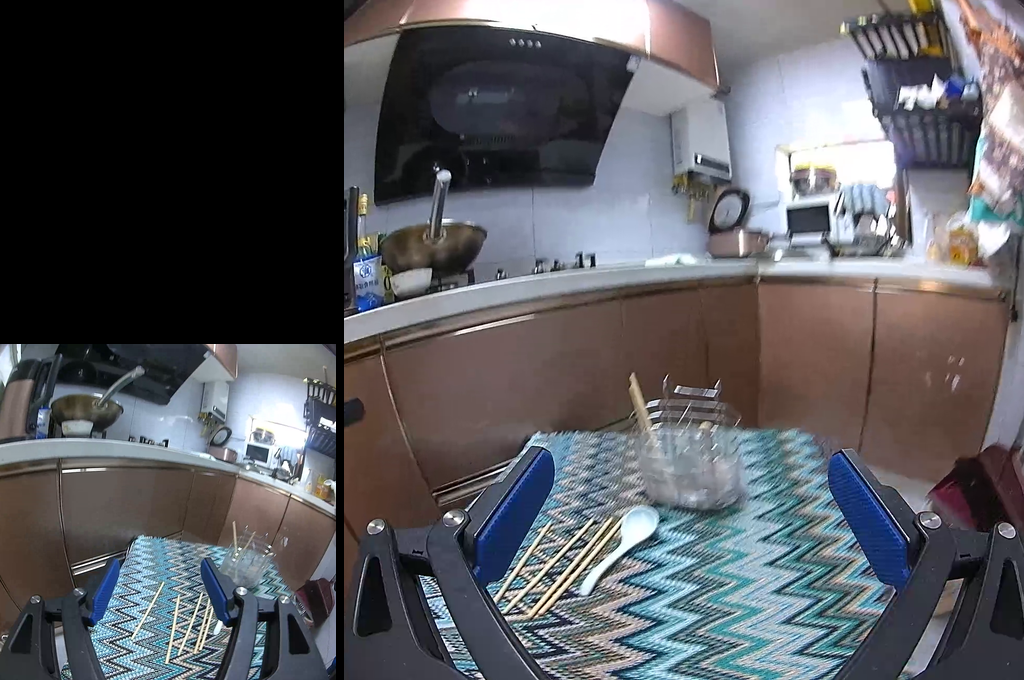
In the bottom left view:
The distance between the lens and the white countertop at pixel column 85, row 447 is thirty-three centimetres.
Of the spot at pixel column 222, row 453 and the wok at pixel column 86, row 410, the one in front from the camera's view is the wok at pixel column 86, row 410.
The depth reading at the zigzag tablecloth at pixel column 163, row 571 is forty-four centimetres.
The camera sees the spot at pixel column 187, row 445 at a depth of one hundred forty-three centimetres.
